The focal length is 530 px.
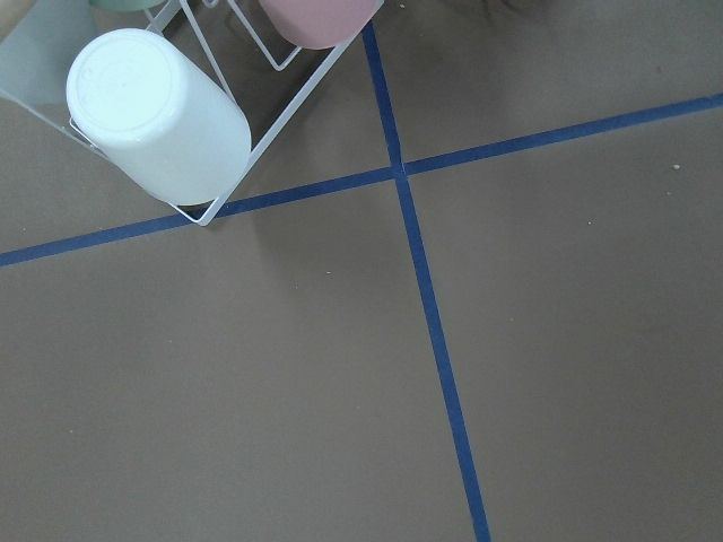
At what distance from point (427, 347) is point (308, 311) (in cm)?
9.0

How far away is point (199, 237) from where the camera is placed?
0.396 metres

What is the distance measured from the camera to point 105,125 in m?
0.238

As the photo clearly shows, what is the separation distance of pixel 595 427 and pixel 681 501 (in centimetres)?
7.6

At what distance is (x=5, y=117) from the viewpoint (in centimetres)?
41.3

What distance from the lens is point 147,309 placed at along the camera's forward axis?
0.392 metres

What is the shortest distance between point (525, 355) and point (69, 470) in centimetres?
34.3

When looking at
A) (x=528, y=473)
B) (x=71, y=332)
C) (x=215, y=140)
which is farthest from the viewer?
(x=71, y=332)

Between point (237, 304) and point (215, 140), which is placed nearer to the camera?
point (215, 140)

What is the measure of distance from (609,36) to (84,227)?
1.391 ft

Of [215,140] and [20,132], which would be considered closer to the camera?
[215,140]

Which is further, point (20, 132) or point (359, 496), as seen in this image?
point (20, 132)

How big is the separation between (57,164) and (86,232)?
60mm

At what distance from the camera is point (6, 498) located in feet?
1.261

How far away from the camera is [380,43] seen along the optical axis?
0.404 metres

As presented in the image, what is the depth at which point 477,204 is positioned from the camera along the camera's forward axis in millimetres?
388

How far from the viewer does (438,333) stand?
14.97 inches

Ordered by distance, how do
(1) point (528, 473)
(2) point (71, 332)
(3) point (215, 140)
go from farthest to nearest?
(2) point (71, 332) > (1) point (528, 473) > (3) point (215, 140)

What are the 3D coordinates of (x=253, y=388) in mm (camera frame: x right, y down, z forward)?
(-79, 84, 383)

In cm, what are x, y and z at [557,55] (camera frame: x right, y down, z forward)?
(14.7, -16.5, 39.6)

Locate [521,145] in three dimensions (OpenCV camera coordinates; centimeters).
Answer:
(11.8, -9.6, 39.0)

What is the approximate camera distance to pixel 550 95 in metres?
0.393

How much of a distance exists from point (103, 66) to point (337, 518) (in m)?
0.316
